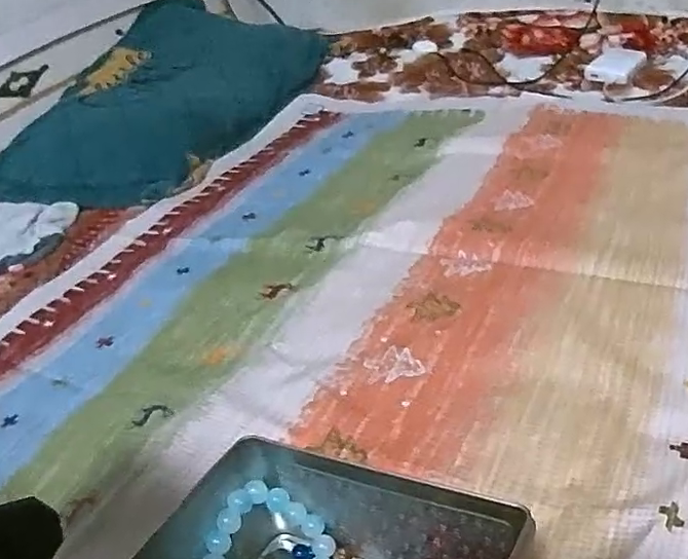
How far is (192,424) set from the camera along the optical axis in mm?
396

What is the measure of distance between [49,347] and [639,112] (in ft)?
2.437

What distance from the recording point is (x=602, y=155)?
0.656 m

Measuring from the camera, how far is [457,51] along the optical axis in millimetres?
1073

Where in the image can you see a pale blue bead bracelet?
[265,543]

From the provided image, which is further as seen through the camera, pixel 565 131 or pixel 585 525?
pixel 565 131

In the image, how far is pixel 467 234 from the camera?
1.793 feet

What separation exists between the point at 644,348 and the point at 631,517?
142 millimetres

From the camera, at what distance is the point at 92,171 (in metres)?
0.841

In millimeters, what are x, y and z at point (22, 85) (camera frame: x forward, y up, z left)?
(980, 368, 565)

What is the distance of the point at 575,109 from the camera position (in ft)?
2.588

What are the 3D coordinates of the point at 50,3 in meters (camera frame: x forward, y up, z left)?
(1.027, 0.548, 0.555)

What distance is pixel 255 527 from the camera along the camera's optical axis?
0.936 ft

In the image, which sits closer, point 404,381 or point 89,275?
point 404,381

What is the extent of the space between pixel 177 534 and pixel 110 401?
0.735ft

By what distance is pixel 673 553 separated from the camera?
0.779ft

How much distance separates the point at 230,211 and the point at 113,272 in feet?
0.487

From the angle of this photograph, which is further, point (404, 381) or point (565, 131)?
point (565, 131)
